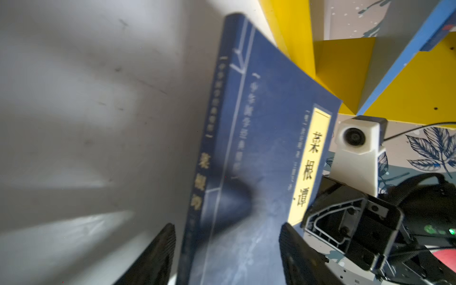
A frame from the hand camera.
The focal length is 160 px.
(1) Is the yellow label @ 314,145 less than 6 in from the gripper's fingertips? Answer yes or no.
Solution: Yes
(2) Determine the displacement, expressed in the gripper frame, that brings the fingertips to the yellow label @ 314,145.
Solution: 2.9 in to the right / 0.9 in up / 2.1 in forward
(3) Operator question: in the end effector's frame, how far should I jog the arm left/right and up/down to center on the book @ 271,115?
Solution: 1.0 in to the right / 2.3 in up
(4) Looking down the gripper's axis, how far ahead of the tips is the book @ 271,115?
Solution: Roughly 1.0 in
